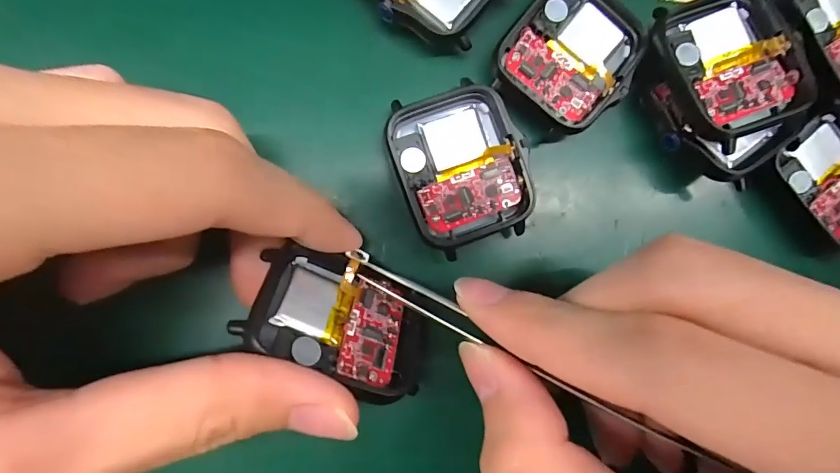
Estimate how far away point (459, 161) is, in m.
0.127
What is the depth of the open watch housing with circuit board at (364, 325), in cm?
11.4
